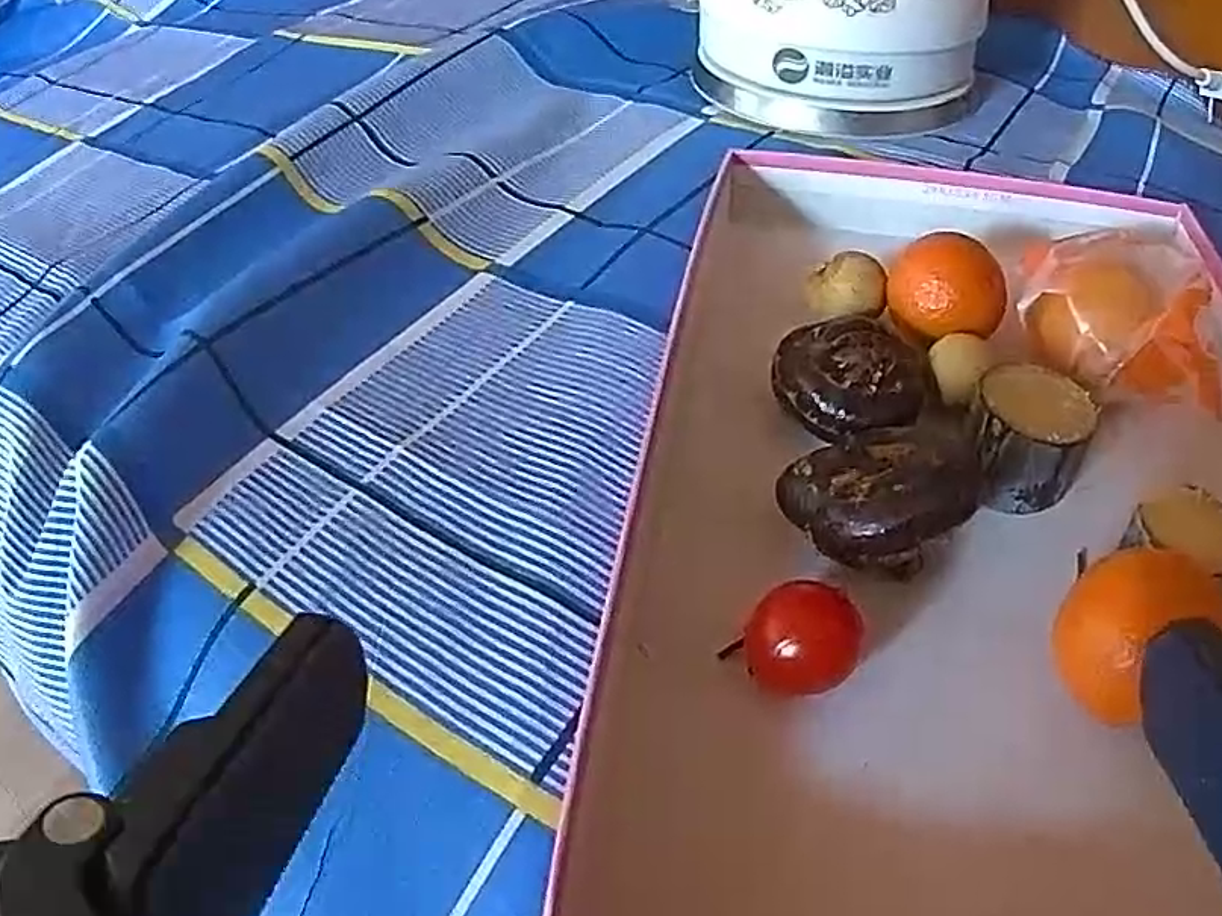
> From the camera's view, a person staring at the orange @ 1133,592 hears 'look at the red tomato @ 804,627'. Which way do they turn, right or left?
Left
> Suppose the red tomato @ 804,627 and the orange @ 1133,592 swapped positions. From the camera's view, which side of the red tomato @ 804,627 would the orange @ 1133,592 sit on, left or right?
Left
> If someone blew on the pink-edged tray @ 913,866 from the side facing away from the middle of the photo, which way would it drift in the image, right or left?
Left
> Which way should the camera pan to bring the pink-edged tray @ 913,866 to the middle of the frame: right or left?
Right
